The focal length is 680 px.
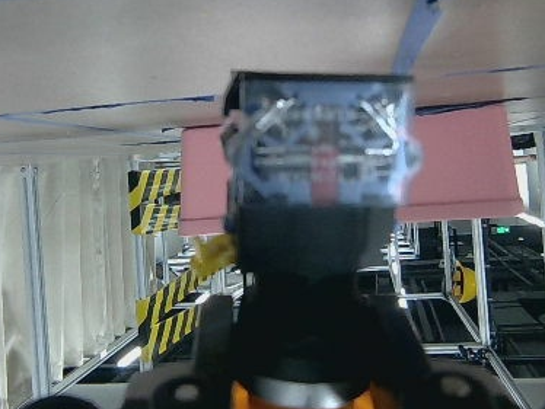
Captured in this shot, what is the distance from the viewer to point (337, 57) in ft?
0.907

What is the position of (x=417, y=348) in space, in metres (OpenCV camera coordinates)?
(0.026, 0.026, 0.127)

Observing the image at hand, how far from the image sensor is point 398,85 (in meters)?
0.129

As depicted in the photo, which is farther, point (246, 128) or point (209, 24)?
point (209, 24)

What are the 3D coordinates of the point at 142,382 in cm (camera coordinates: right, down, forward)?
(-2.1, 2.9, 11.3)

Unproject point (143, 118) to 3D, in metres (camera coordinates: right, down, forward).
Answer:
(-0.093, -0.062, 0.488)

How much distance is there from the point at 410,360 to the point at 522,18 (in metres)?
0.145

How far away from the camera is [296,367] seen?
0.434 ft

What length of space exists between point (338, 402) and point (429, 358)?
22mm

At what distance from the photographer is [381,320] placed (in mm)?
143

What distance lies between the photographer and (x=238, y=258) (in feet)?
0.447

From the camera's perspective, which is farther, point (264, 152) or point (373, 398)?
point (373, 398)

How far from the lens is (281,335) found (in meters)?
0.134

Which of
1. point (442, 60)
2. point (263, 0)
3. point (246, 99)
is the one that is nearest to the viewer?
point (246, 99)

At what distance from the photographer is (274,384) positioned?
0.133 m

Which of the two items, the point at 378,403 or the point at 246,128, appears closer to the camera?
the point at 246,128

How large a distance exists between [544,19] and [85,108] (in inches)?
10.28

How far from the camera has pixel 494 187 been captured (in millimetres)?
610

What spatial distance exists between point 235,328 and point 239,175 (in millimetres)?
33

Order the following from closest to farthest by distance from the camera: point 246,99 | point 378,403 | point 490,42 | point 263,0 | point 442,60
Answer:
point 246,99 < point 378,403 < point 263,0 < point 490,42 < point 442,60

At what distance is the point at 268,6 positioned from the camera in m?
0.179
